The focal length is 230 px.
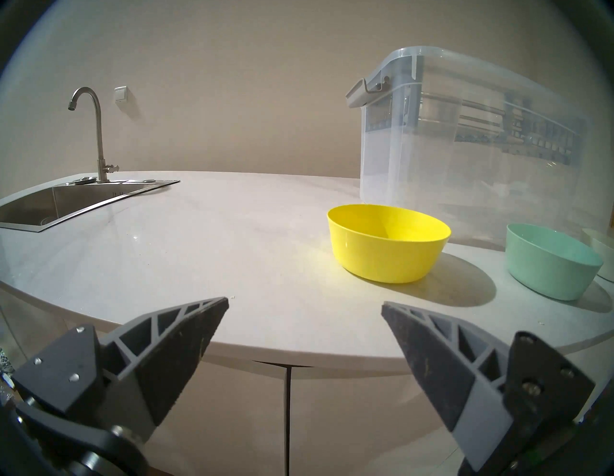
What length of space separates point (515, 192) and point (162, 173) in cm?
103.7

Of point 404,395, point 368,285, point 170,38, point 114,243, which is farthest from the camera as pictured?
point 170,38

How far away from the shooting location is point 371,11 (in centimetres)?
86.5

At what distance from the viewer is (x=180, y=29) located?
0.906 metres

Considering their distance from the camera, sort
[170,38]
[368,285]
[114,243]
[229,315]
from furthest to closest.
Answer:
[170,38]
[114,243]
[368,285]
[229,315]

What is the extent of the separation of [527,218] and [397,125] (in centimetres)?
25.9

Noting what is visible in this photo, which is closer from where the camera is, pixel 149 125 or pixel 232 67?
pixel 232 67

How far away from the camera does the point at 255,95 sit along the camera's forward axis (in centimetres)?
103.7

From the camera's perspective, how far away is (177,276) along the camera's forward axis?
0.651 ft

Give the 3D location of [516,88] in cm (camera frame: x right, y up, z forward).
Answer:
(26.6, 18.6, 22.6)

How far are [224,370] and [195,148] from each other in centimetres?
124.8

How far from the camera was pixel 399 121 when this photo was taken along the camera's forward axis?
0.936 ft

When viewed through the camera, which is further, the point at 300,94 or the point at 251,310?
the point at 300,94

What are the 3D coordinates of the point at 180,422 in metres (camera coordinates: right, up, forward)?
(-0.090, -0.134, 0.143)

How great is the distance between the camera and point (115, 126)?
109.5 centimetres

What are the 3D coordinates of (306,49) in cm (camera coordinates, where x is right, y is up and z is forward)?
(0.4, 83.8, 95.1)

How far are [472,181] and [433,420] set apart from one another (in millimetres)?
288

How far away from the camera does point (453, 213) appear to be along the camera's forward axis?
0.308m

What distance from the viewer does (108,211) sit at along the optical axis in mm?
380

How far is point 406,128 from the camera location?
0.911 ft

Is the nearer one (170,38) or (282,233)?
(282,233)

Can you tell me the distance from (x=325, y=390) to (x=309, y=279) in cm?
9.3

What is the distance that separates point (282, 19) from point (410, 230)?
1174mm
